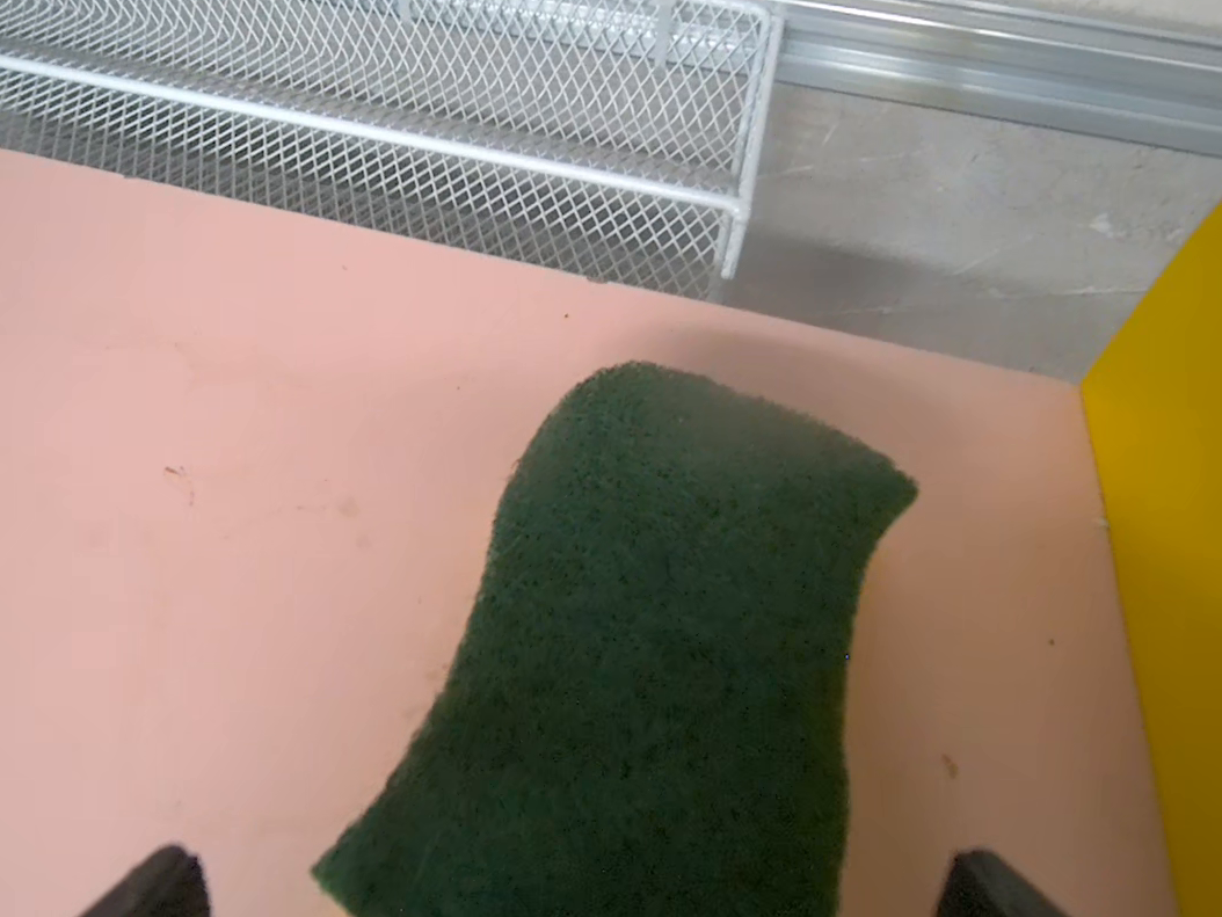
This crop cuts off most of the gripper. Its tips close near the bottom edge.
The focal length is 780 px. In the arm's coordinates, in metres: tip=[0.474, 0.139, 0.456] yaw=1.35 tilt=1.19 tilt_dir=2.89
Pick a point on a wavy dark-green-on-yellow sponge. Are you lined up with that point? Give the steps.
Wavy dark-green-on-yellow sponge: pixel (594, 854)
Going straight down, the gripper lands at: (585, 913)
Error right in the picture ≈ 0.002 m
Error up in the picture ≈ 0.007 m
Picture right, in the arm's axes = (cos(yaw), sin(yaw)) = (cos(1.35), sin(1.35)) = (0.219, 0.976)
Picture up, in the arm's axes = (-sin(yaw), cos(yaw)) = (-0.976, 0.219)
Move = error right × picture right + error up × picture up = 0.002 × (0.219, 0.976) + 0.007 × (-0.976, 0.219) = (-0.006, 0.003) m
Target = tip + move = (0.474, 0.139) + (-0.006, 0.003) = (0.468, 0.142) m
Distance to move = √((-0.006)² + 0.003²) = 0.007 m
Lined up (within 0.02 m)? 0.007 < 0.02, so yes
